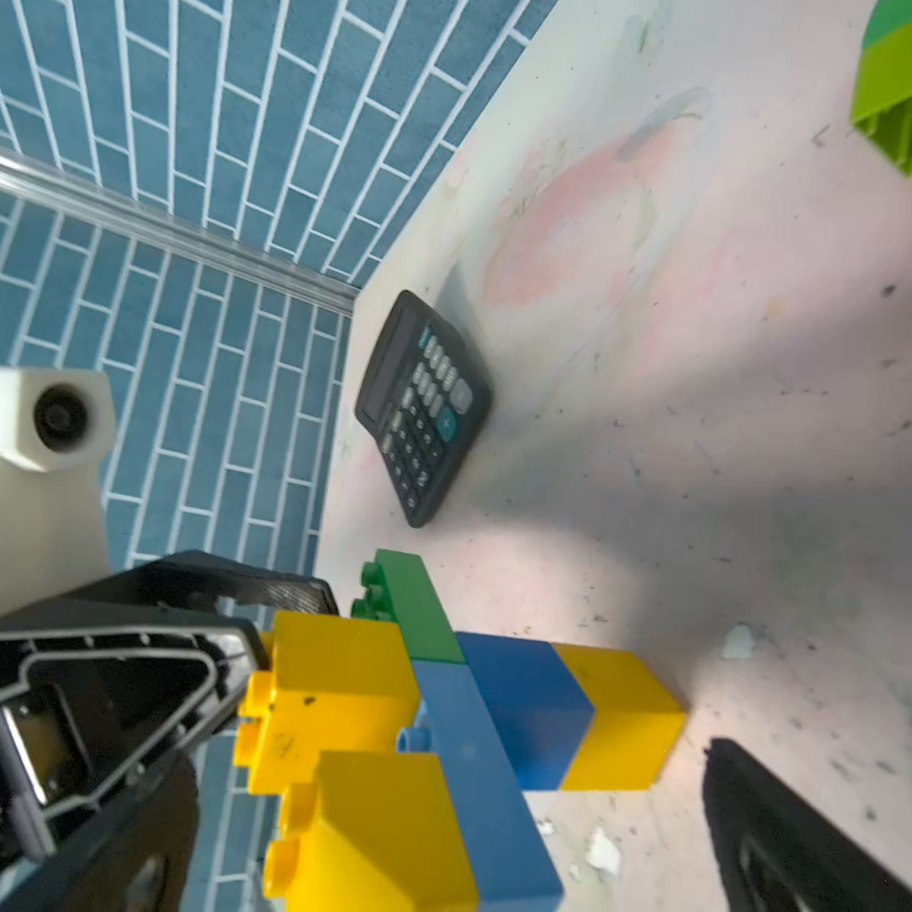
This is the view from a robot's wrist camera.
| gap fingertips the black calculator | 0.31 metres |
